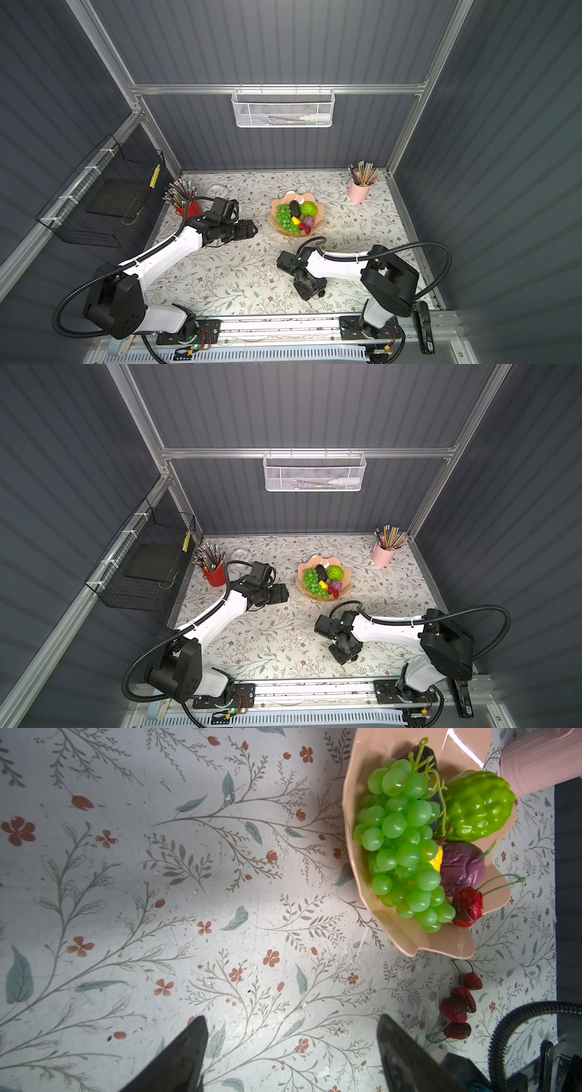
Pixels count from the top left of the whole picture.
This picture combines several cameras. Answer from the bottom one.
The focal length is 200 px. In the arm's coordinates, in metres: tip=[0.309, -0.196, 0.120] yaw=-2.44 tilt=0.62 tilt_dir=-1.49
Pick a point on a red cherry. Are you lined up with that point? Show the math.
Red cherry: pixel (467, 906)
Going straight down, the gripper lands at: (245, 970)
Error right in the image ~ 0.197 m
Error up in the image ~ 0.056 m
Image right, in the arm's axes = (cos(yaw), sin(yaw)) = (cos(-2.44), sin(-2.44)) = (-0.764, -0.645)
Image up, in the arm's axes = (-sin(yaw), cos(yaw)) = (0.645, -0.764)
Move = error right * image right + error up * image up = 0.197 * (-0.764, -0.645) + 0.056 * (0.645, -0.764) = (-0.114, -0.170) m
Goal = tip + move = (0.309, -0.196) + (-0.114, -0.170) = (0.195, -0.366) m
Distance to move = sqrt((-0.114)**2 + (-0.170)**2) = 0.205 m
Lined up (within 0.02 m)? 0.205 >= 0.02, so no
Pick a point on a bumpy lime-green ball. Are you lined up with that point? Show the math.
Bumpy lime-green ball: pixel (475, 807)
Going straight down, the gripper lands at: (245, 970)
Error right in the image ~ 0.210 m
Error up in the image ~ 0.148 m
Image right, in the arm's axes = (cos(yaw), sin(yaw)) = (cos(-2.44), sin(-2.44)) = (-0.764, -0.645)
Image up, in the arm's axes = (-sin(yaw), cos(yaw)) = (0.645, -0.764)
Move = error right * image right + error up * image up = 0.210 * (-0.764, -0.645) + 0.148 * (0.645, -0.764) = (-0.065, -0.249) m
Goal = tip + move = (0.309, -0.196) + (-0.065, -0.249) = (0.244, -0.445) m
Distance to move = sqrt((-0.065)**2 + (-0.249)**2) = 0.257 m
Lined up (within 0.02 m)? 0.257 >= 0.02, so no
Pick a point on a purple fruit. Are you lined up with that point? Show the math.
Purple fruit: pixel (461, 869)
Going straight down, the gripper lands at: (245, 970)
Error right in the image ~ 0.215 m
Error up in the image ~ 0.093 m
Image right, in the arm's axes = (cos(yaw), sin(yaw)) = (cos(-2.44), sin(-2.44)) = (-0.764, -0.645)
Image up, in the arm's axes = (-sin(yaw), cos(yaw)) = (0.645, -0.764)
Move = error right * image right + error up * image up = 0.215 * (-0.764, -0.645) + 0.093 * (0.645, -0.764) = (-0.104, -0.210) m
Goal = tip + move = (0.309, -0.196) + (-0.104, -0.210) = (0.205, -0.406) m
Distance to move = sqrt((-0.104)**2 + (-0.210)**2) = 0.234 m
Lined up (within 0.02 m)? 0.234 >= 0.02, so no
